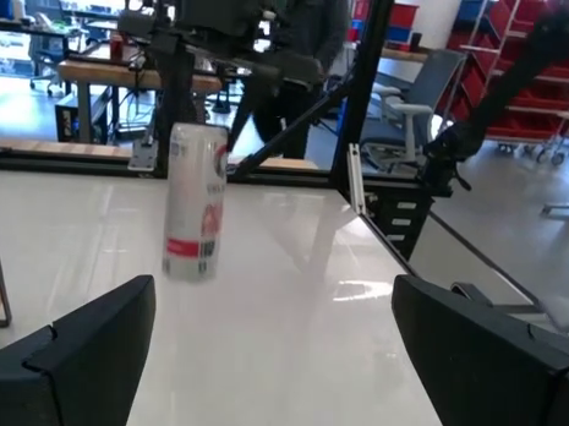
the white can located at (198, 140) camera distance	0.321 metres
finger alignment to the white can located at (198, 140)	0.043 metres to the left, 0.010 metres up
